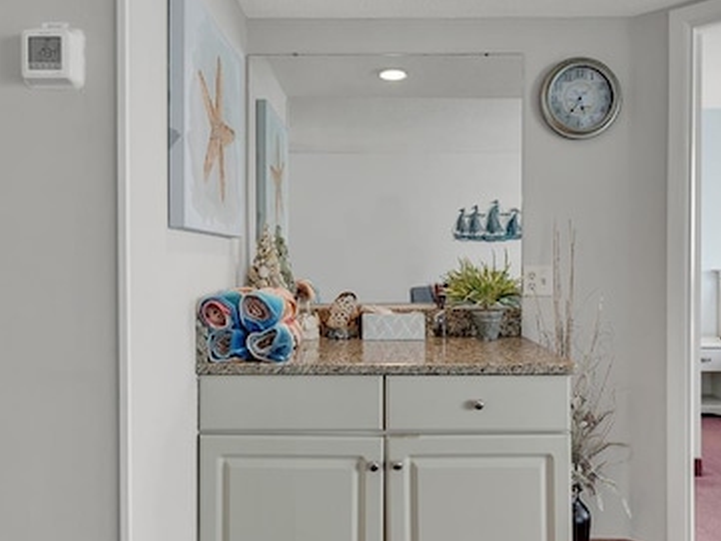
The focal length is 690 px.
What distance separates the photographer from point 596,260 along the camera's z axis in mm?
2673

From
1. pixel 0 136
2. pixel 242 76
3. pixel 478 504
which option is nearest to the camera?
pixel 0 136

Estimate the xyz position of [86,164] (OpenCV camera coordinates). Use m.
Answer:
(-0.56, -0.22, 1.42)

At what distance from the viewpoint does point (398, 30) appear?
8.76 ft

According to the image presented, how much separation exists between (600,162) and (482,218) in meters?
0.49

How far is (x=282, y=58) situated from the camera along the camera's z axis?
2.67 m

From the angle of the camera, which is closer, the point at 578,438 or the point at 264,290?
the point at 264,290

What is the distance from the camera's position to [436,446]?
1982 millimetres

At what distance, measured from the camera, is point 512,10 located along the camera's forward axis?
2591mm

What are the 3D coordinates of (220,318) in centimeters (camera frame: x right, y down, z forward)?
(-40, 14, 200)

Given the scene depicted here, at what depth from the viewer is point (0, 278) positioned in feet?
4.70

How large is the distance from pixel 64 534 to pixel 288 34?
1.93 metres

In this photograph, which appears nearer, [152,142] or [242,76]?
[152,142]

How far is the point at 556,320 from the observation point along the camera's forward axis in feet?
8.70

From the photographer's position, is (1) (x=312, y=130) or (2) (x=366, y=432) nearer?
(2) (x=366, y=432)

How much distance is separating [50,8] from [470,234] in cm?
173

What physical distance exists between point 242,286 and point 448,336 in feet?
2.67

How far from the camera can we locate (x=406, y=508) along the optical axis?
6.50 feet

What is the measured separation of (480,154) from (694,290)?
94 cm

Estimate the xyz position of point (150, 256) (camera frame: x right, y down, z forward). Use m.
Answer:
(-0.47, -0.03, 1.56)

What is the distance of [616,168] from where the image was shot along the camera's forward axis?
2653mm

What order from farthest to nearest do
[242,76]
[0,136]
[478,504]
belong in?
1. [242,76]
2. [478,504]
3. [0,136]

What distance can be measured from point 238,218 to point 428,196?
2.53 ft
